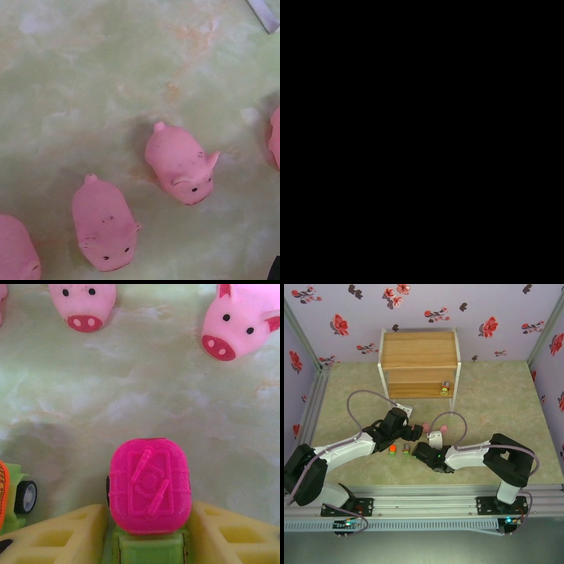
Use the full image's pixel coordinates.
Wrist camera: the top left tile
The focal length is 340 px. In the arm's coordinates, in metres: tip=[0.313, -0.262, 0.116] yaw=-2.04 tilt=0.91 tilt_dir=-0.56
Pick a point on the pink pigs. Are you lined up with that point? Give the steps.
Pink pigs: at (105, 230)
Where the gripper would land, going straight down: (98, 265)
Gap right in the image ≈ 0.003 m
Gap up in the image ≈ 0.016 m
Image right, in the arm's axes = (cos(yaw), sin(yaw)) = (cos(-2.04), sin(-2.04)) = (-0.452, -0.892)
Image up, in the arm's axes = (-sin(yaw), cos(yaw)) = (0.892, -0.452)
Move = gap right * image right + gap up * image up = 0.003 * (-0.452, -0.892) + 0.016 * (0.892, -0.452) = (0.013, -0.010) m
New position = tip + move = (0.313, -0.262) + (0.013, -0.010) = (0.326, -0.272) m
Distance to move = sqrt(0.013^2 + (-0.010)^2) = 0.016 m
Lined up (within 0.02 m)? 0.016 < 0.02, so yes
